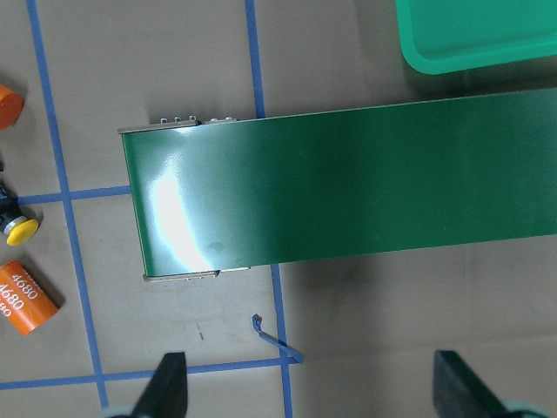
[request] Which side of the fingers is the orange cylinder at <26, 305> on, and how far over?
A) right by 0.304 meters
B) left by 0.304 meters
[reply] B
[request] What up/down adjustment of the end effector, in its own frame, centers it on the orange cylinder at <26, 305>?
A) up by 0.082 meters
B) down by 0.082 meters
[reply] B
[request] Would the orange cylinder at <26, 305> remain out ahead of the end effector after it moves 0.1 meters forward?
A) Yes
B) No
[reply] A
